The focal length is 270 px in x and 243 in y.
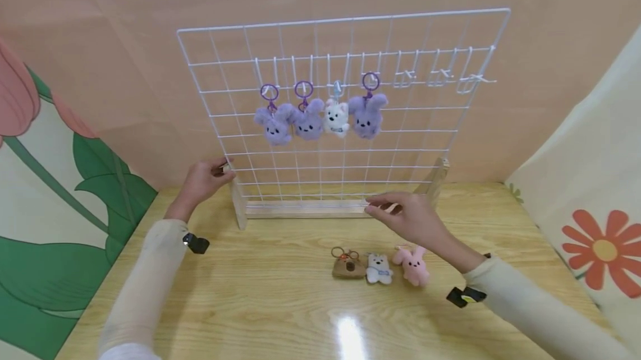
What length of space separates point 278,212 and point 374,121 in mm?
365

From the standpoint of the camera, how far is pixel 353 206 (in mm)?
681

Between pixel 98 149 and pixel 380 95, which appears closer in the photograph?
pixel 380 95

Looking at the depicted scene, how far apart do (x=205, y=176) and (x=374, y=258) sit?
15.65 inches

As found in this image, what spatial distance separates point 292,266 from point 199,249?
0.209 metres

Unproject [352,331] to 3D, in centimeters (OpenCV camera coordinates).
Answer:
(5.7, 30.7, 48.7)

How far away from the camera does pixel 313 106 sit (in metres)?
0.437

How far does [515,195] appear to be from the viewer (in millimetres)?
751

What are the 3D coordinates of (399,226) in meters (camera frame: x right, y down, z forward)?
(0.120, 0.079, 0.419)

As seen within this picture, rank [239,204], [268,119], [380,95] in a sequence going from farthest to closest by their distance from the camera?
[239,204] > [268,119] > [380,95]

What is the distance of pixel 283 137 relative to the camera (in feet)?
1.530

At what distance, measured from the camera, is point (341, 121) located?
1.488ft

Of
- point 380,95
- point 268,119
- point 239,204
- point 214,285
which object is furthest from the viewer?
point 239,204

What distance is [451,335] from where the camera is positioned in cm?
48.2

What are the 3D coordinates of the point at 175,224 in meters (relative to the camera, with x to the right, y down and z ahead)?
(-0.242, 0.083, 0.425)

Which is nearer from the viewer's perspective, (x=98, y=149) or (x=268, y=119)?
(x=268, y=119)

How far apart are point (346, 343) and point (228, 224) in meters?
0.402

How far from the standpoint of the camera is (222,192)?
0.786 m

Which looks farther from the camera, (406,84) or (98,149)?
(98,149)

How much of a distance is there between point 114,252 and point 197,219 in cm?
19.8

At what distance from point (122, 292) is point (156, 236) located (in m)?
0.094

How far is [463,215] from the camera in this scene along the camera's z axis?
708 mm

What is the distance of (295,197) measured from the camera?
68.7 centimetres
